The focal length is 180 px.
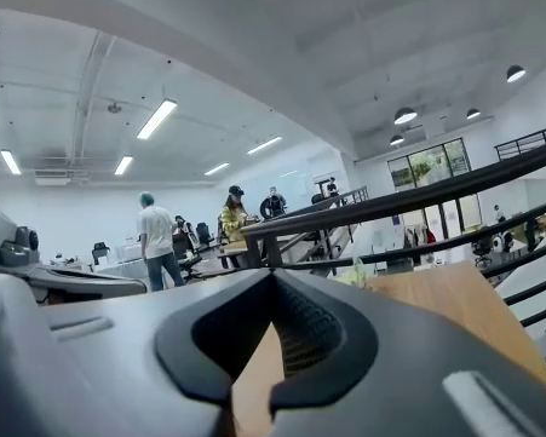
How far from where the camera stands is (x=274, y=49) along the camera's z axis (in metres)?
1.695

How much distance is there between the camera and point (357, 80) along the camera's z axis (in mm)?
3365

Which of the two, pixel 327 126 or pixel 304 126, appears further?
pixel 327 126

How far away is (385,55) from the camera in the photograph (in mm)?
2521

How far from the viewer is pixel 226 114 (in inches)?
162.30

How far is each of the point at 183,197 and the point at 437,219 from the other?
1028.4 centimetres

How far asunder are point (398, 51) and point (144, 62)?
491.8 centimetres

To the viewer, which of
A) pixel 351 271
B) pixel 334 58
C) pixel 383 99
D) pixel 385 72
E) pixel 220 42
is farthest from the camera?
pixel 383 99

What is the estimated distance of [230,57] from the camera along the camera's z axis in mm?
991

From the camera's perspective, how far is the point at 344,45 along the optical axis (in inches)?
91.08

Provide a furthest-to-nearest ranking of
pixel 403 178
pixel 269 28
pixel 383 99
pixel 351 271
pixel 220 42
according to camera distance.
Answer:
pixel 403 178 > pixel 383 99 > pixel 269 28 > pixel 220 42 > pixel 351 271

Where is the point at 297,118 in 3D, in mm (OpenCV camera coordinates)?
(326, -1337, 2190)

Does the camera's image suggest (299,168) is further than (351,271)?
Yes

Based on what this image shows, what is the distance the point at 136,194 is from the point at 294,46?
20.131 ft

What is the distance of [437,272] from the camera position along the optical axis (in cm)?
46.3

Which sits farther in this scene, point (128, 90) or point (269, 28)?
point (128, 90)

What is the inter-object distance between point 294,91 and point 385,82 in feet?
11.697

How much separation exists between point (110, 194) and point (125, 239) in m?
1.461

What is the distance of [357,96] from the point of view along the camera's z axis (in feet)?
13.113

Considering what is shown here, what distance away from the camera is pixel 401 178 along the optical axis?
5.303m

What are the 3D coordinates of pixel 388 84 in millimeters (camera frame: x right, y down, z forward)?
(3083, -3425, 3498)

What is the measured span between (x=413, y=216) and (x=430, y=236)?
1.191 m

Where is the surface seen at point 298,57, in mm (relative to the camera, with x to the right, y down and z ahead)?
(467, -2930, 2543)
